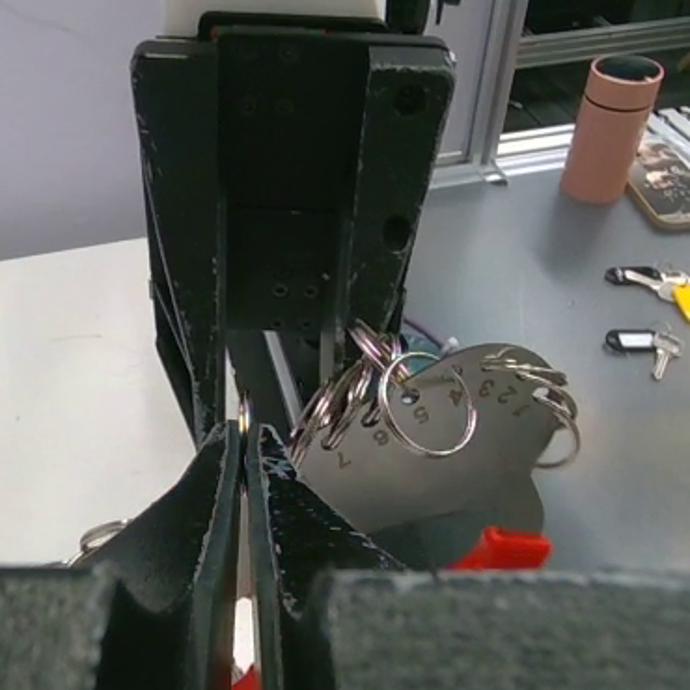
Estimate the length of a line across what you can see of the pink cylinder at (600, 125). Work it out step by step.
Physical span: about 6.3 cm
Edge pixels: (576, 117), (640, 138)
Apparent span = sqrt((640 - 576)^2 + (138 - 117)^2) = 67 px
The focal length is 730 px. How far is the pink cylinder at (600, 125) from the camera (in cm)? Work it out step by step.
Distance from the camera = focal length * physical span / apparent span = 730 * 6.3 / 67 = 68.6 cm
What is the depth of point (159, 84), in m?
0.180
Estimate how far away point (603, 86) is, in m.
0.687
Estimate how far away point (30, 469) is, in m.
0.560
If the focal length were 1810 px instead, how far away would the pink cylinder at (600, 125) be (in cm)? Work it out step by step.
Distance from the camera = focal length * physical span / apparent span = 1810 * 6.3 / 67 = 170.2 cm
